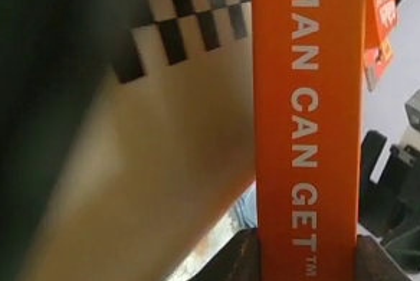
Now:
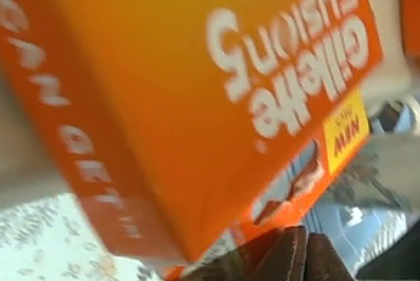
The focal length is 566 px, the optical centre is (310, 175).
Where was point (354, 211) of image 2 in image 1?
hidden
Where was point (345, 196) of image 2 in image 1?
hidden
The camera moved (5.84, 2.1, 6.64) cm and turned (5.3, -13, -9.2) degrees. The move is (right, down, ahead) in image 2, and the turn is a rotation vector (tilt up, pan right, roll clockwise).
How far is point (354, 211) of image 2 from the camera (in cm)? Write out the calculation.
In image 1: hidden, so can't triangulate
Depth by eye: about 71.3 cm
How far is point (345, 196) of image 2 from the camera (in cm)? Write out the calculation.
In image 1: hidden, so can't triangulate
Depth by eye: about 60.6 cm
